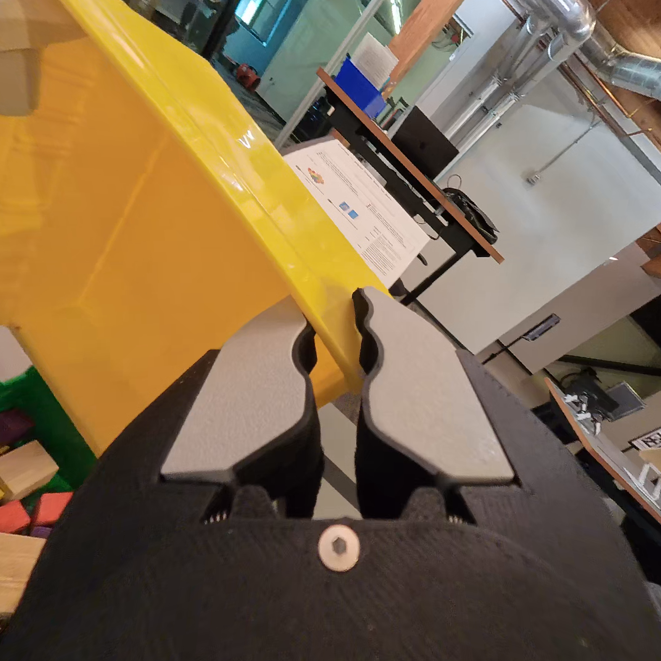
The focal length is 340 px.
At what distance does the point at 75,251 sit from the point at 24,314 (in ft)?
0.219

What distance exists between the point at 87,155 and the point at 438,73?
4.147 m

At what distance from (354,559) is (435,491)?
19 mm

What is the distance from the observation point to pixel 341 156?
0.655m

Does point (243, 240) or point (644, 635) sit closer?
point (644, 635)

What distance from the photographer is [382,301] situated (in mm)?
114

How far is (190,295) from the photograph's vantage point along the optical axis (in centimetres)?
23.7

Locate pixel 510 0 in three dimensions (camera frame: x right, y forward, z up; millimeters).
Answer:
(1655, 2916, 3027)

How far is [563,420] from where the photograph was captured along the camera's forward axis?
6.941 ft

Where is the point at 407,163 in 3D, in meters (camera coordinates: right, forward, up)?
(0.354, 1.500, 0.767)

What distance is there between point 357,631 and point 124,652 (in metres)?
0.028

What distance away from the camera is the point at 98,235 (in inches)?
9.40

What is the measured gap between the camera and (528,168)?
3.874 m

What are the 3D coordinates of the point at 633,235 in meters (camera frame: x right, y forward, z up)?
(3.608, 3.887, 1.140)

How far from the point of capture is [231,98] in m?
0.172

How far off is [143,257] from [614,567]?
0.274 m

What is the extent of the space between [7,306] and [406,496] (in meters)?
0.302

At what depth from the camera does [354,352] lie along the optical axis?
11.4 cm

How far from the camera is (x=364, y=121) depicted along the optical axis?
1.470 metres

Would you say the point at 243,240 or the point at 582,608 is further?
the point at 243,240
